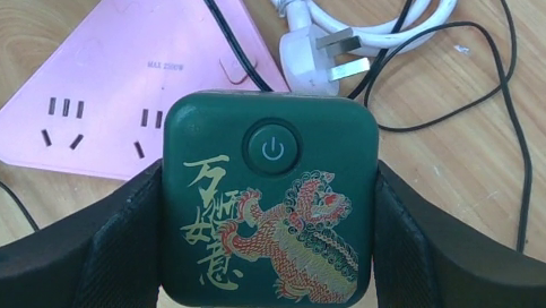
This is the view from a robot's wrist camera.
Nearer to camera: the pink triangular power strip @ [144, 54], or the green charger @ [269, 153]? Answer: the green charger
